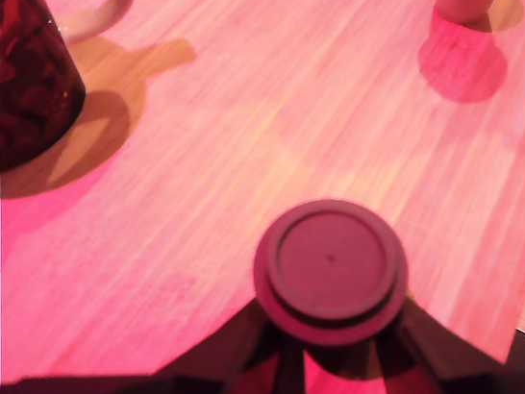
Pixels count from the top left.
> Across, is the dark brown capsule seen at (x=332, y=267) bigger than 2 centimetres?
Yes.
> Estimate how far from the lens the cup seen at (x=29, y=66) is. Answer in cm. No need to be exact. Don't use digits.
Fourteen centimetres.
